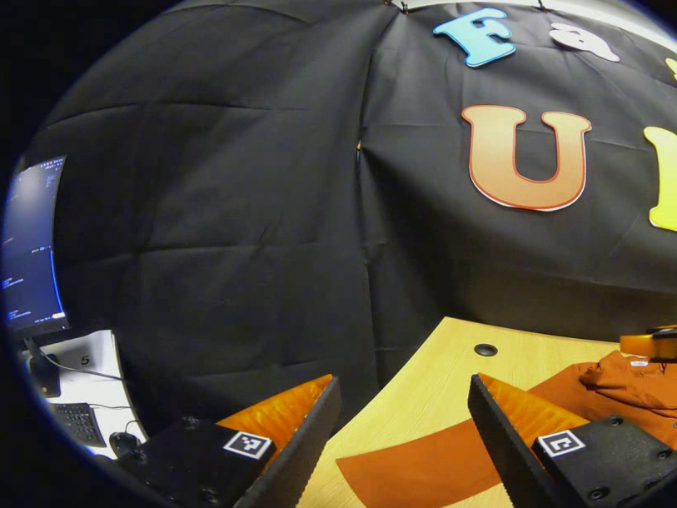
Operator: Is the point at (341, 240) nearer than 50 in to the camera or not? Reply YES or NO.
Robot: YES
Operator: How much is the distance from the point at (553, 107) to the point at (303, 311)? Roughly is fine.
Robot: 32 in
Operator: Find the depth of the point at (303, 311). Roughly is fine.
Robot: 24 in
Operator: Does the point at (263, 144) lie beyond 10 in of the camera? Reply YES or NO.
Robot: YES
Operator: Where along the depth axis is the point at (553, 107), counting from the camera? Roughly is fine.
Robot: 15 in
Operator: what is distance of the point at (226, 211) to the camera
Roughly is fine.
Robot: 21 in
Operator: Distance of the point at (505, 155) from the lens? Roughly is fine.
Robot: 19 in
